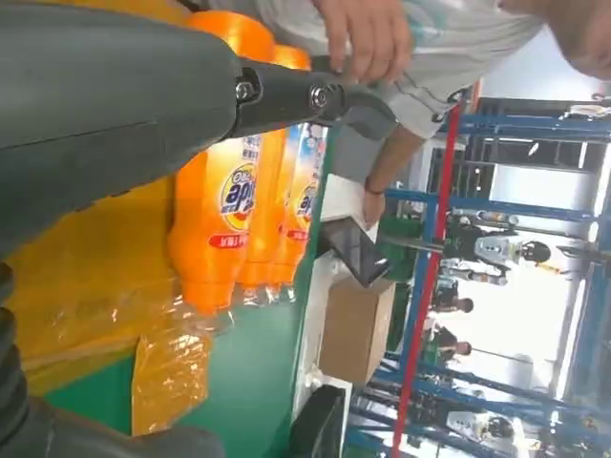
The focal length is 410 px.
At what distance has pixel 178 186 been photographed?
369 millimetres

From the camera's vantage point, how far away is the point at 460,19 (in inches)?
24.74

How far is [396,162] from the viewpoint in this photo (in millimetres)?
981

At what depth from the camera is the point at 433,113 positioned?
0.873 metres

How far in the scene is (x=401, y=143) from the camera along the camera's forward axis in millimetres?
938

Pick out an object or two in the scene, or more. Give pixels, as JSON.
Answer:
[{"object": "yellow sheet", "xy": [82, 276]}]

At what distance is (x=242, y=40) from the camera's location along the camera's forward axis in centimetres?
34.7
